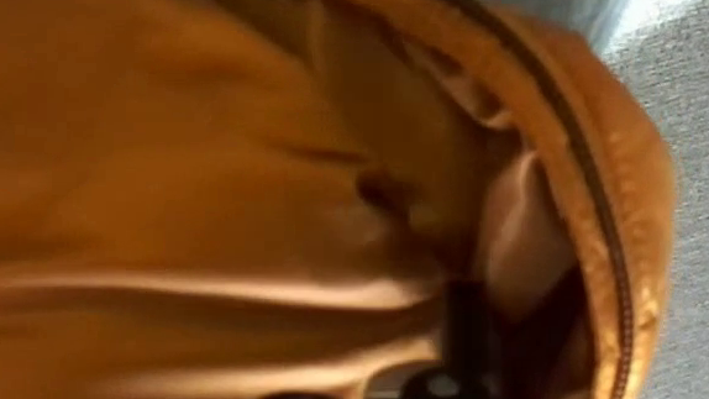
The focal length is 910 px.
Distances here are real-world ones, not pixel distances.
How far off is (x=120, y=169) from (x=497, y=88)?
66 mm

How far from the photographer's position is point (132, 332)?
15.3 cm

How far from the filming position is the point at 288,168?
0.529ft

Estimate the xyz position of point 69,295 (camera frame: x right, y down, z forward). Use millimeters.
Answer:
(-46, 16, 154)

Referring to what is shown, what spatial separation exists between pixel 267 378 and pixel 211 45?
5.8 cm

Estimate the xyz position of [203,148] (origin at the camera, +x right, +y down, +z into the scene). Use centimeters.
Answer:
(-2.5, -0.9, 16.0)

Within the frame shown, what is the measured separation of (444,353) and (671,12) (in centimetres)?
57.3

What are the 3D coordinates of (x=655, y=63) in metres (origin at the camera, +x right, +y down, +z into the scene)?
(0.222, -0.101, 0.651)

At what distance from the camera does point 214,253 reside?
15.6cm

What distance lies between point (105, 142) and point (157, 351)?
0.036m

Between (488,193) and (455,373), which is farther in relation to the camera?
(488,193)

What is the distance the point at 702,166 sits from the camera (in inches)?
26.82

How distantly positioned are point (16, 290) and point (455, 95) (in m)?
0.080

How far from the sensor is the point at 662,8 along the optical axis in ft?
2.105

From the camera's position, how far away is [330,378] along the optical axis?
0.155 meters

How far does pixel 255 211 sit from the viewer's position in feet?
0.521

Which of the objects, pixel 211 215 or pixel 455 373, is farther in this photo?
pixel 211 215

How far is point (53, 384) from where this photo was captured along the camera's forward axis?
15.1 centimetres

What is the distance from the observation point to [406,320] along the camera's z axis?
0.523ft

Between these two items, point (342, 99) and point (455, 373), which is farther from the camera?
point (342, 99)
